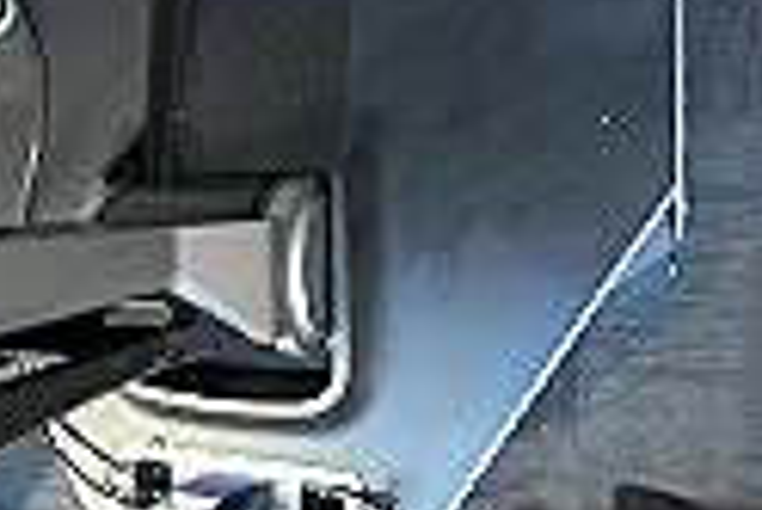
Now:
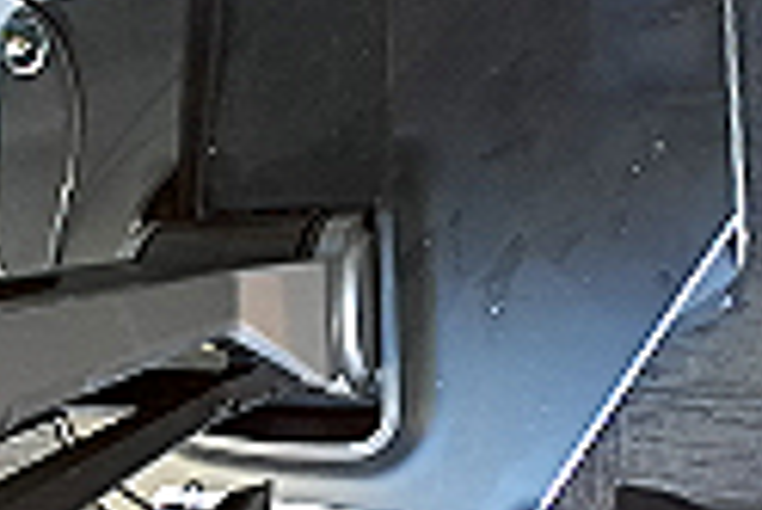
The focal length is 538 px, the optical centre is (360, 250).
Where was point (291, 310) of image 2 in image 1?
[232, 268]
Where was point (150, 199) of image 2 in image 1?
[113, 164]
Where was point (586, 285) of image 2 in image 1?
[532, 253]
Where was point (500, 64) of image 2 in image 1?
[457, 34]
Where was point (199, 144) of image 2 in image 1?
[168, 107]
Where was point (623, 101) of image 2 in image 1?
[574, 73]
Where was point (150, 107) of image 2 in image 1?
[117, 71]
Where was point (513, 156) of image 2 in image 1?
[466, 126]
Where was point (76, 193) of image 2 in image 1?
[45, 156]
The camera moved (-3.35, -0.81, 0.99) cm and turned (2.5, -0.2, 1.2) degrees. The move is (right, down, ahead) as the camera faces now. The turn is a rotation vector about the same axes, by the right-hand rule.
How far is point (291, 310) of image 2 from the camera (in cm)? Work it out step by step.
In image 1: (232, 268)
Lens distortion: small
With the camera's turn undone = (232, 268) rotated by (-2.5, 0.2, -1.2) degrees = (234, 294)
Shift in x = 234 - 291 = -57 px
Pixels from centre = 234 - 360 = -126 px
Depth = (focal length * move right - pixels from centre * move ahead) / shift = (538 * (-3.35) - (-126) * 0.99) / (-57) = (-1802.3 - (-124.74)) / (-57) = -1677.56 / (-57) = 29.4 cm
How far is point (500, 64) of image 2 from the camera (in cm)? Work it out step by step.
In image 1: (457, 34)
Lens distortion: small
With the camera's turn undone = (457, 34) rotated by (-2.5, 0.2, -1.2) degrees = (453, 59)
Shift in x = 453 - 500 = -47 px
Pixels from centre = 453 - 360 = 93 px
Depth = (focal length * move right - pixels from centre * move ahead) / shift = (538 * (-3.35) - 93 * 0.99) / (-47) = (-1802.3 - 92.07) / (-47) = -1894.37 / (-47) = 40.3 cm
